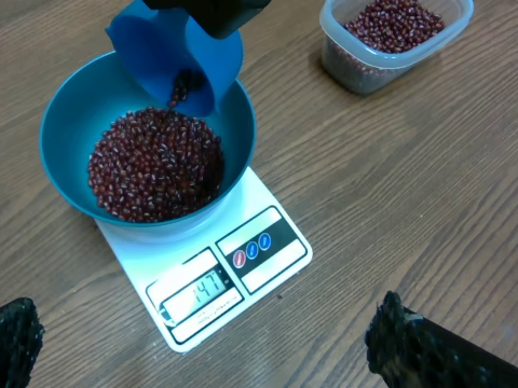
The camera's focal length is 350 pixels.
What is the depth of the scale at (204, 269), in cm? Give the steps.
Physical size ≈ 15.1 cm
Edge pixels: (136, 289), (278, 204)
Apparent size = √((278 − 136)² + (289 − 204)²) = 165 px
Depth = focal length × physical size / apparent size = 350 × 15.1 / 165 = 32.0 cm
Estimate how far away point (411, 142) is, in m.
0.388
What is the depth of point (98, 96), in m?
0.317
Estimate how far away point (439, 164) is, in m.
0.377
